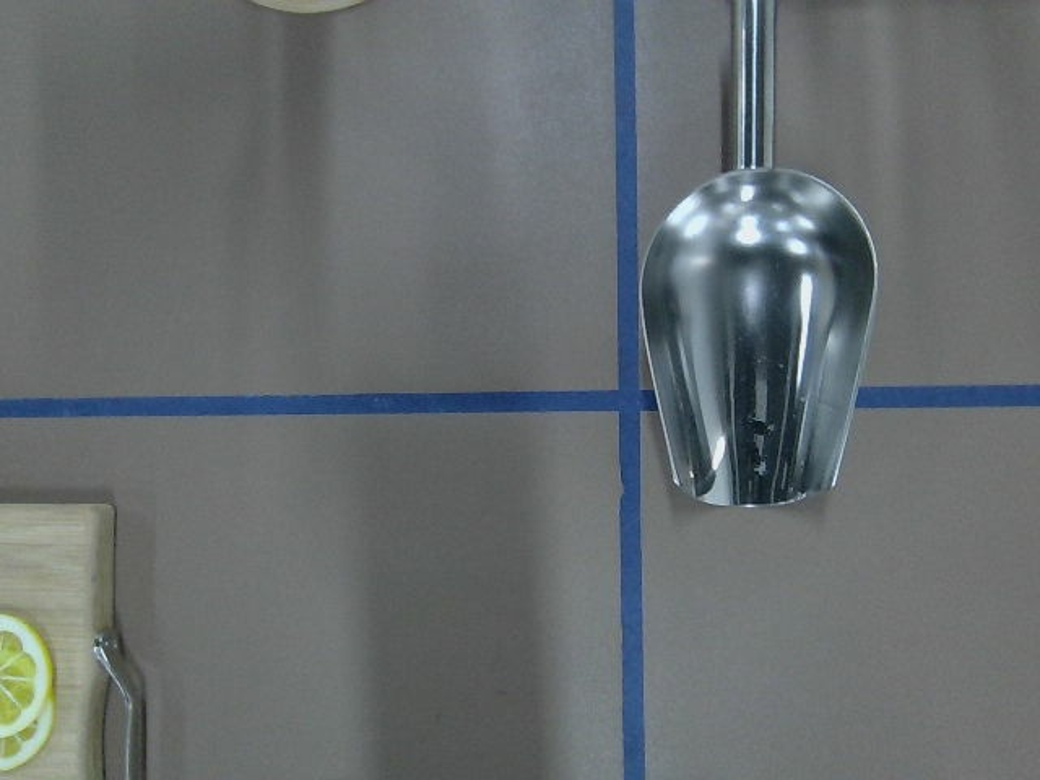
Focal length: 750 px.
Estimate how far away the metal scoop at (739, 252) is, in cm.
30.5
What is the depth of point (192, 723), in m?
0.37
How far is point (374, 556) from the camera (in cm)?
36.8
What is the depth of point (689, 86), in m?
0.36
